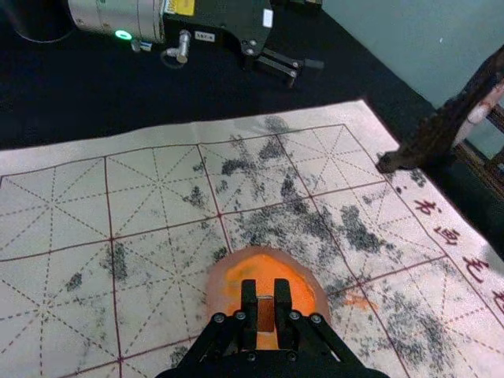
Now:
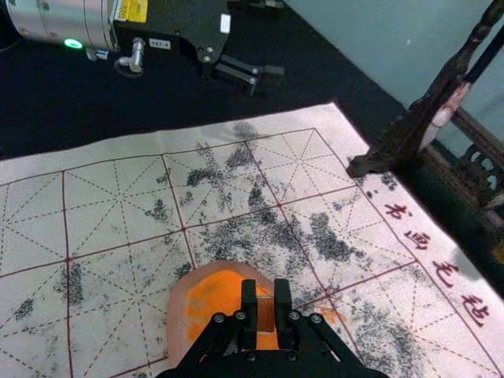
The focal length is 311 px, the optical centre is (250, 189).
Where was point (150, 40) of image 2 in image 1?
[196, 33]
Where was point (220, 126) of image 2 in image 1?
[252, 119]
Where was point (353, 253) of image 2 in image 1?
[384, 246]
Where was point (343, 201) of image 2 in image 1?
[373, 195]
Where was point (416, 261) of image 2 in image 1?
[446, 255]
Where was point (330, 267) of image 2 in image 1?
[361, 257]
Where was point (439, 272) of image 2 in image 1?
[469, 267]
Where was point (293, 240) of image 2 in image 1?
[324, 230]
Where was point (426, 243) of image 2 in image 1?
[456, 239]
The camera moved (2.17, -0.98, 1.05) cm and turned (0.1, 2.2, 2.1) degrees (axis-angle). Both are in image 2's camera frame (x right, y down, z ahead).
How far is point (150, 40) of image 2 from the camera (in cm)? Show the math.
Same point in image 1: (196, 33)
Lens distortion: small
With the camera's turn undone = (196, 33) rotated by (-0.1, -2.2, -2.1) degrees = (178, 35)
Shift in x = 178 − 150 = 28 px
Pixels from centre = 178 − 250 = -72 px
Depth = (focal length × move right − pixels from centre × move ahead) ÷ shift = (311 × 2.17 − (-72) × 1.05) ÷ 28 = (674.87 − (-75.6)) ÷ 28 = 750.47 ÷ 28 = 26.8 cm
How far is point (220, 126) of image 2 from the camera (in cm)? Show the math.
Same point in image 1: (252, 119)
Lens distortion: small
With the camera's turn undone = (252, 119) rotated by (-0.1, -2.2, -2.1) degrees = (238, 120)
Shift in x = 238 − 220 = 18 px
Pixels from centre = 238 − 250 = -12 px
Depth = (focal length × move right − pixels from centre × move ahead) ÷ shift = (311 × 2.17 − (-12) × 1.05) ÷ 18 = (674.87 − (-12.6)) ÷ 18 = 687.47 ÷ 18 = 38.2 cm
